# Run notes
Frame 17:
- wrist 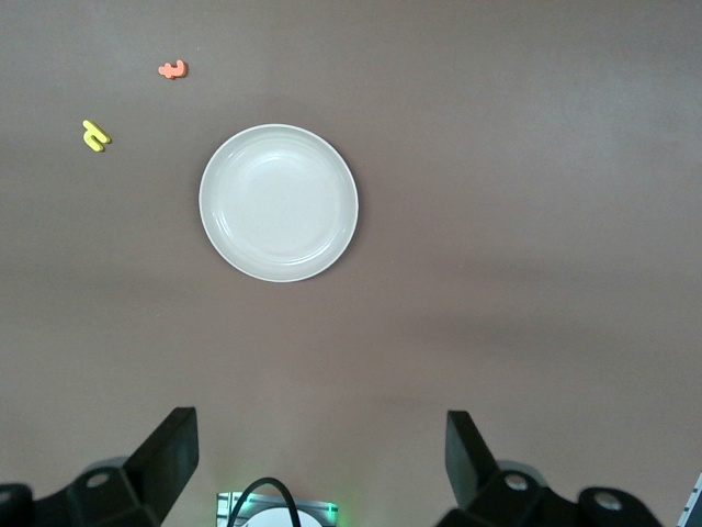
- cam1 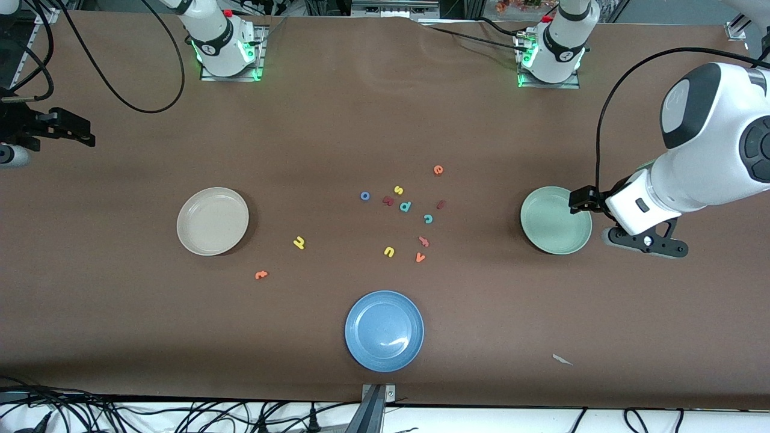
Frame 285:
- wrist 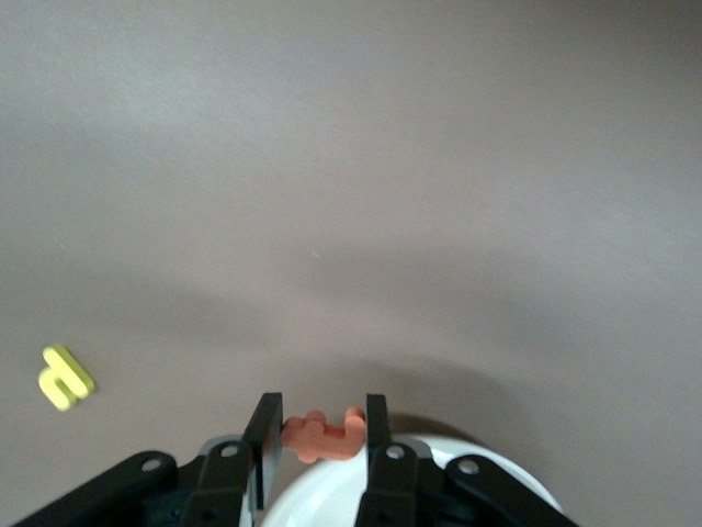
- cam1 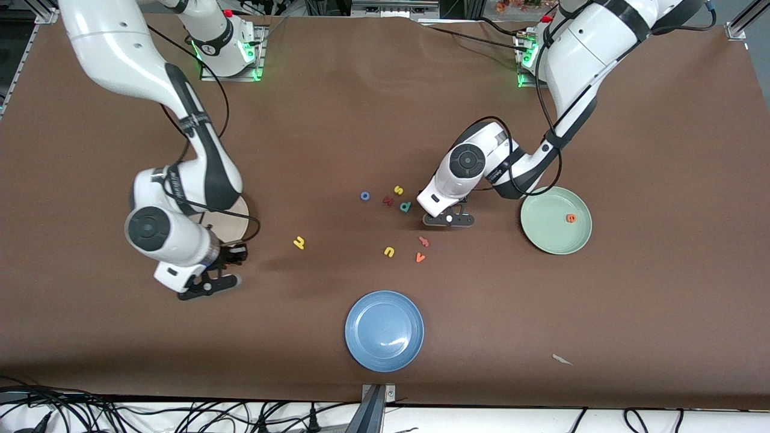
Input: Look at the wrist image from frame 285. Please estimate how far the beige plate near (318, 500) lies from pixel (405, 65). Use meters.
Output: 0.257 m
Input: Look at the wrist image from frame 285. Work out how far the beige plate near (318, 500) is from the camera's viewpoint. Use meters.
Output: 0.259 m
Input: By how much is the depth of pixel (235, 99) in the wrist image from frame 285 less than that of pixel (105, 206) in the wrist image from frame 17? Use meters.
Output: 0.327 m
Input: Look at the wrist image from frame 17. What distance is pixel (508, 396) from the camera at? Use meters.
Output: 0.631 m
